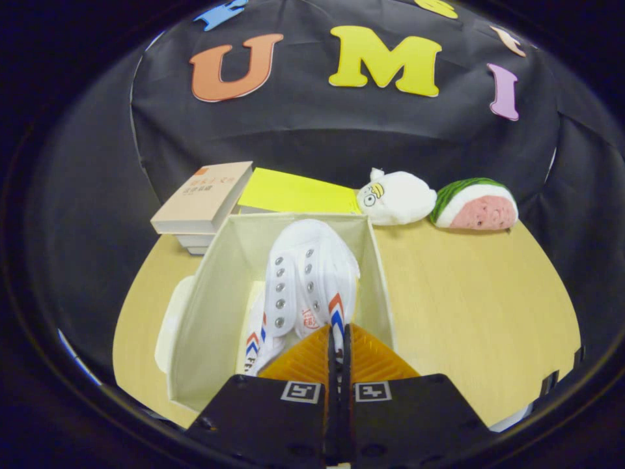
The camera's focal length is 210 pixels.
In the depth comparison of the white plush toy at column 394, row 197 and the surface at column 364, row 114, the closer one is the white plush toy at column 394, row 197.
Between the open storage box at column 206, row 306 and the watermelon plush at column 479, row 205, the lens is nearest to the open storage box.
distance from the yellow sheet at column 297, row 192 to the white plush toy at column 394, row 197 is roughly 210 mm
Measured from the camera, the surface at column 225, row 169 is 497 mm away.
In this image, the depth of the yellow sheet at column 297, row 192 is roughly 453 mm.
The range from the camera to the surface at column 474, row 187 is 377 mm.
